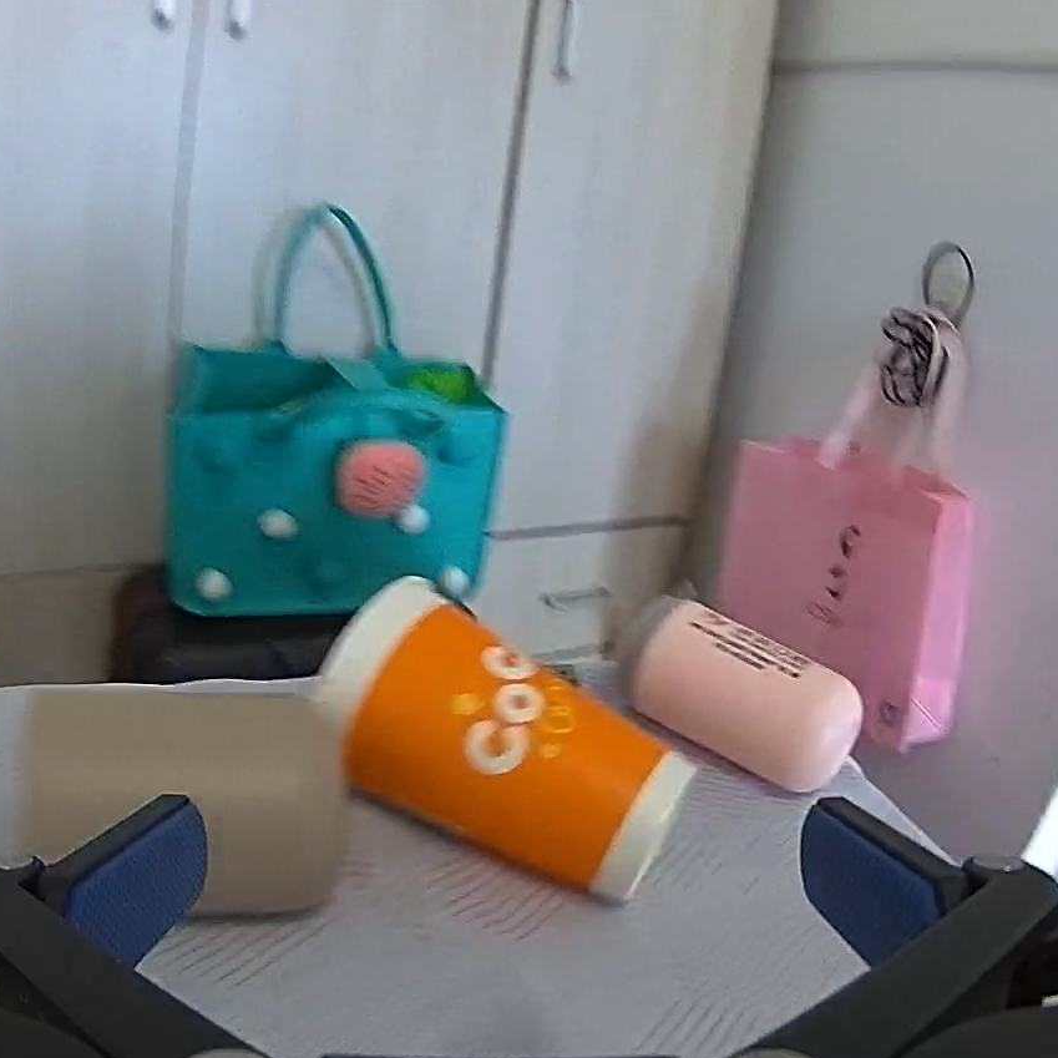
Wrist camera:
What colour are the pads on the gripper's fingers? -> Dark blue
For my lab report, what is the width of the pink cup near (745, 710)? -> Approx. 6.1 centimeters
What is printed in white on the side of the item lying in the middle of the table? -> It has big white letters that read "COC".
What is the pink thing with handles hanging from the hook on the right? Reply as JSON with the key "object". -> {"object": "paper gift bag"}
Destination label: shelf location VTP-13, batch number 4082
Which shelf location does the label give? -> The label gives shelf location VTP-13.
